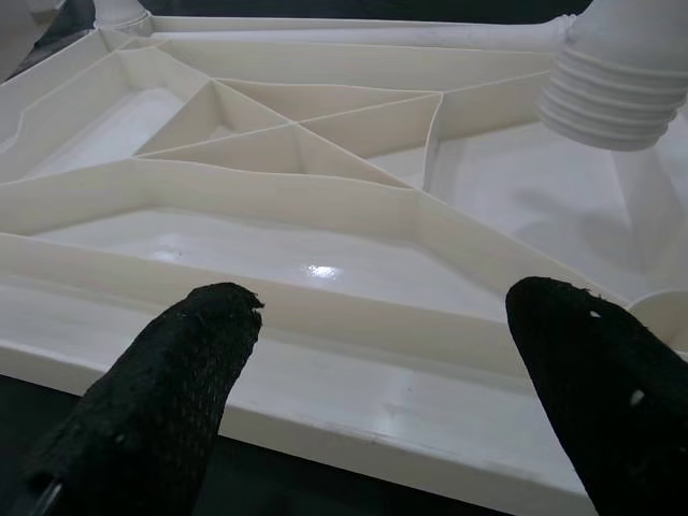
Question: Does the gap between the lens and point (387, 383) exceed 11 inches? Yes or no?
Answer: no

Question: how far away is point (216, 401) from the camera in this shot
Use inches. Use a full sentence.
Answer: The distance from the camera to point (216, 401) comes out to 3.1 inches.

Question: How far back from the lens is point (167, 209) in inches? Use a full sentence.
Answer: The distance from the camera to point (167, 209) is 8.9 inches.

Question: What's the 3D distance point (441, 413) to point (387, 383) in inches? Use a full sentence.
Answer: The segment joining point (441, 413) and point (387, 383) has a length of 0.8 inches.

